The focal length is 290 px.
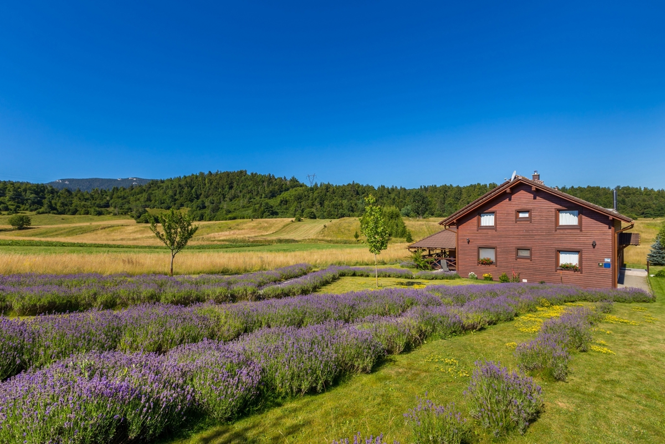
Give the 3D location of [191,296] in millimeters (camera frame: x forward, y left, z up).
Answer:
(11430, 5606, -2940)

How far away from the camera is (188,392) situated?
3.64 m

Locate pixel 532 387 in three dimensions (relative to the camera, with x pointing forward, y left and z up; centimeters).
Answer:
(384, -266, -221)

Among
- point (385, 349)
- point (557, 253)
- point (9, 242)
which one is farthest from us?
point (9, 242)

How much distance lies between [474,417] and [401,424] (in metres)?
0.95

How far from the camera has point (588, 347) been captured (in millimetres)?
6414

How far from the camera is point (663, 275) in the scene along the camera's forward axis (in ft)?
71.7

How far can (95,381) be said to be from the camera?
10.2ft

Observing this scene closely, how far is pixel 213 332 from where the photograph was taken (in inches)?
252

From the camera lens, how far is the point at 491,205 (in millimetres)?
20953

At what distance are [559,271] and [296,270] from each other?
1689cm

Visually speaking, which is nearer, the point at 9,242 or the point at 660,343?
the point at 660,343

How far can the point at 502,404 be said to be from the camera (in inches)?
139

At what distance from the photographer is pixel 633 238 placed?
20484 mm

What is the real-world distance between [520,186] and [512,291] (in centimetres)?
1036

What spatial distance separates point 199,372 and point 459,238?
72.5 ft

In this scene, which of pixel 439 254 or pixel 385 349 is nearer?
pixel 385 349

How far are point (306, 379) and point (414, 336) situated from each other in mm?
3372

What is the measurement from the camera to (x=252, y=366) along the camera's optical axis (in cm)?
424

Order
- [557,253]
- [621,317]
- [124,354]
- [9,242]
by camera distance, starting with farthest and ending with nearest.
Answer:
[9,242]
[557,253]
[621,317]
[124,354]

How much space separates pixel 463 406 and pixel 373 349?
179cm

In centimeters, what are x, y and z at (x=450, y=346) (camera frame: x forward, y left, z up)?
(664, -273, -286)

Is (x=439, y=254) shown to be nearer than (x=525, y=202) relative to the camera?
No
